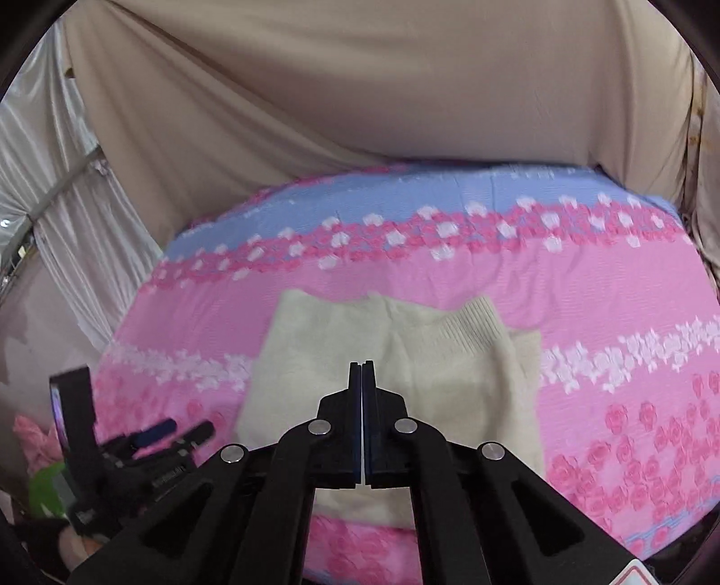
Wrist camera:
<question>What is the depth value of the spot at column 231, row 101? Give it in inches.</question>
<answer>18.6 inches</answer>
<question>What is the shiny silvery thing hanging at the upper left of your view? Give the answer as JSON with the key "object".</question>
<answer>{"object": "curtain"}</answer>
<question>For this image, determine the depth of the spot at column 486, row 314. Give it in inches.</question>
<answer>11.4 inches</answer>
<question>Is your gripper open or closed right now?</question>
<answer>Closed, or nearly so</answer>
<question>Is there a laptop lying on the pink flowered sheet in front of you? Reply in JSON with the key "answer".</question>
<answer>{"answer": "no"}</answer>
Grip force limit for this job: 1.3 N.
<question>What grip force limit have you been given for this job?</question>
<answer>The grip force limit is 1.3 N.</answer>
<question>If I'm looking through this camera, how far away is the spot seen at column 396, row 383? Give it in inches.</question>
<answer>11.3 inches</answer>
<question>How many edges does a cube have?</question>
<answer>A cube has twelve edges.</answer>
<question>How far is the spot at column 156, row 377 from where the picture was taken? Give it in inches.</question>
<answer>16.8 inches</answer>
